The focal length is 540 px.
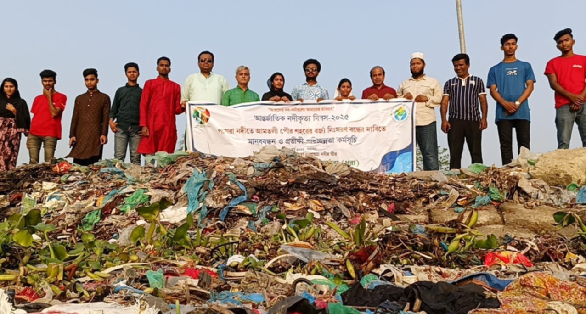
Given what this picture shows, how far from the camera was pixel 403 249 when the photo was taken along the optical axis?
3953 millimetres

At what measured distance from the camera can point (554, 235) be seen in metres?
4.70

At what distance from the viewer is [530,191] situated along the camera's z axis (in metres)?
6.30

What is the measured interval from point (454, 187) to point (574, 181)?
141cm

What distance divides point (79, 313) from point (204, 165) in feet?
14.4

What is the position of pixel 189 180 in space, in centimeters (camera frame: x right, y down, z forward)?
(-119, 27, 624)

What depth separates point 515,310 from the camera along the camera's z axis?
263 cm

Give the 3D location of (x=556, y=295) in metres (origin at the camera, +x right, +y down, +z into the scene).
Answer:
(1.40, 0.74, 2.88)

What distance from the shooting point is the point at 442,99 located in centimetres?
812

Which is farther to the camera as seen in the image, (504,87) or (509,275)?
(504,87)

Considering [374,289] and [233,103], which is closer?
[374,289]

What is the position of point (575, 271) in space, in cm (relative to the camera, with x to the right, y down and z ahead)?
(191, 77, 366)

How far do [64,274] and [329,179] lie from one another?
3.55 m

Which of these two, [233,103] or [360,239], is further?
[233,103]

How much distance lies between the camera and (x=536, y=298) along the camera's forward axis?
2.85 meters

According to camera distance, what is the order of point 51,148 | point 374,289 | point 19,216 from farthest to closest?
1. point 51,148
2. point 19,216
3. point 374,289

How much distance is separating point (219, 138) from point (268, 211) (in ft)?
9.25

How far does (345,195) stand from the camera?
20.5 ft

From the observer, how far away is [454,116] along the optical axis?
795 centimetres

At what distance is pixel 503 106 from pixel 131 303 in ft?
21.1

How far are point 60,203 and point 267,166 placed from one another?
269cm

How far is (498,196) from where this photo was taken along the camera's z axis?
20.4 feet

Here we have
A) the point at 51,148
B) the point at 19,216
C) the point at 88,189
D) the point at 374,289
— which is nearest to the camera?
the point at 374,289
